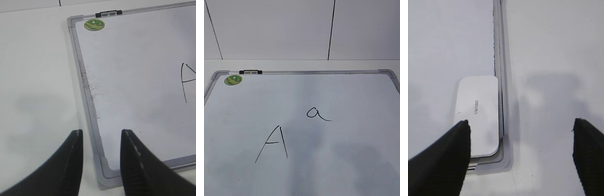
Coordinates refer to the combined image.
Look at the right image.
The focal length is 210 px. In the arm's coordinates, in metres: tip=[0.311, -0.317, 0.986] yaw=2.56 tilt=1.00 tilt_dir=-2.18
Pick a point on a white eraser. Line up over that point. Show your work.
White eraser: at (478, 116)
Going straight down, the gripper lands at: (512, 186)
Gap right in the image: about -0.049 m
Gap up in the image: about 0.082 m
Image right, in the arm's axes = (cos(yaw), sin(yaw)) = (cos(2.56), sin(2.56)) = (-0.836, 0.549)
Image up, in the arm's axes = (-sin(yaw), cos(yaw)) = (-0.549, -0.836)
Move = gap right * image right + gap up * image up = -0.049 * (-0.836, 0.549) + 0.082 * (-0.549, -0.836) = (-0.004, -0.095) m
Goal = tip + move = (0.311, -0.317) + (-0.004, -0.095) = (0.307, -0.412) m
Length of the move = sqrt((-0.004)^2 + (-0.095)^2) = 0.095 m
Lined up already (within 0.02 m)? 0.095 >= 0.02, so no
